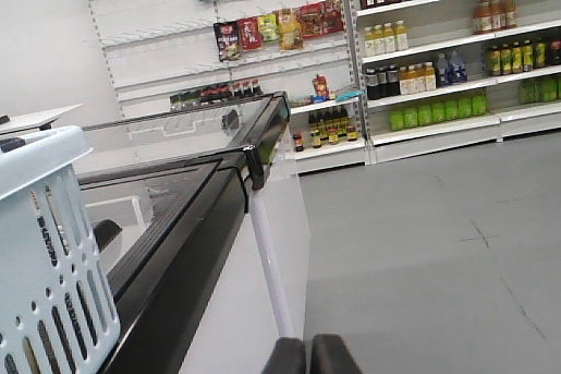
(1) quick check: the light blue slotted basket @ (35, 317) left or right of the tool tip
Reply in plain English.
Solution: Relative to the end effector, the light blue slotted basket @ (35, 317) falls on the left.
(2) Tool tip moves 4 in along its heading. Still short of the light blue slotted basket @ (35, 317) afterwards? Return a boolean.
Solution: True
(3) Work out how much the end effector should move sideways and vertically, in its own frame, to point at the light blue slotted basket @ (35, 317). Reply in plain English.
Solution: In the gripper's own frame, pointing the fingers straight at the light blue slotted basket @ (35, 317) calls for a shift of 5.4 in left and 2.7 in down.
